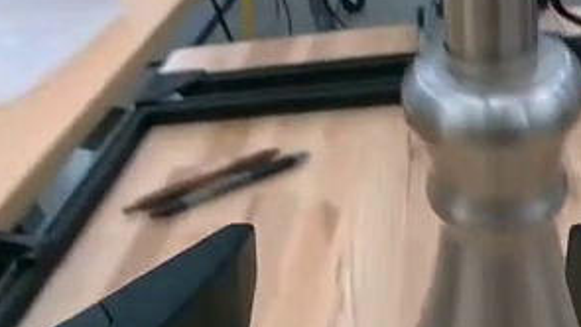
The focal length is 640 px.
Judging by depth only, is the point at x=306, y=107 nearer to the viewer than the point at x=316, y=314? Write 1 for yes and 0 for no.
0
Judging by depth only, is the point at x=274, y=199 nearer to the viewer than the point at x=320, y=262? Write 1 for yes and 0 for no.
0
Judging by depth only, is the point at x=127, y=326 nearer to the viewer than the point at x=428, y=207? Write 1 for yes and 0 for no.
1
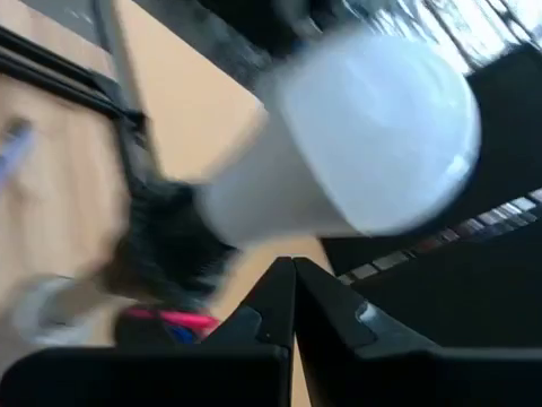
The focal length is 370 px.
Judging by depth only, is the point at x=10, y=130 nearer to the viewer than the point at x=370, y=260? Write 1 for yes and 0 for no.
1
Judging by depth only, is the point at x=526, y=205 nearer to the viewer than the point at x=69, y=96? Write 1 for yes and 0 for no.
0
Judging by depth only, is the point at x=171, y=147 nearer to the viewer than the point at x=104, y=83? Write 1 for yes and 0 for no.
0
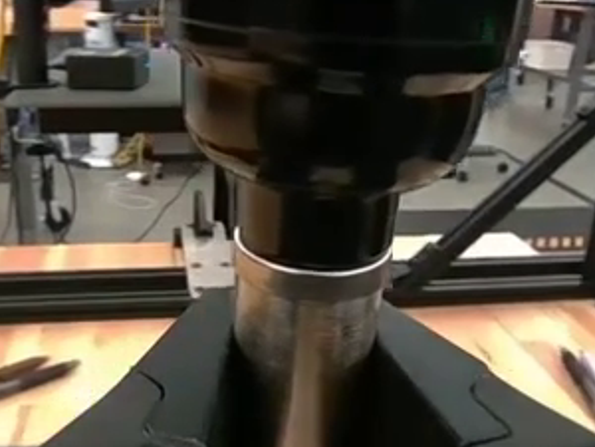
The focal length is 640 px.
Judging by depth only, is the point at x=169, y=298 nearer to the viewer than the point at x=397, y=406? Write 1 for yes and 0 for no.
0
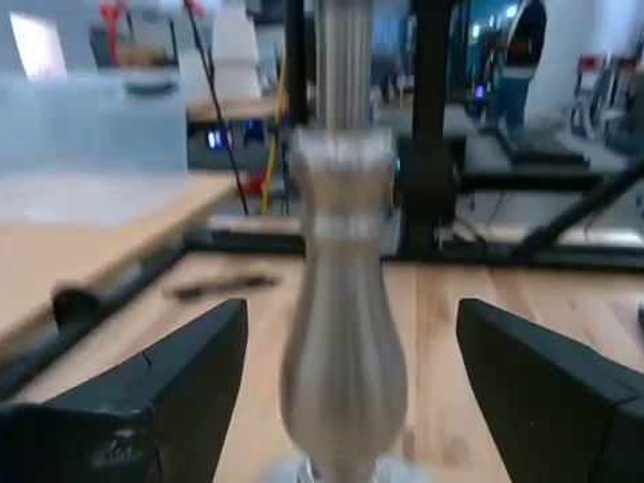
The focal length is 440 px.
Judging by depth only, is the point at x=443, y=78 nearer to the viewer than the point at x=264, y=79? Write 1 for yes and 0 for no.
1
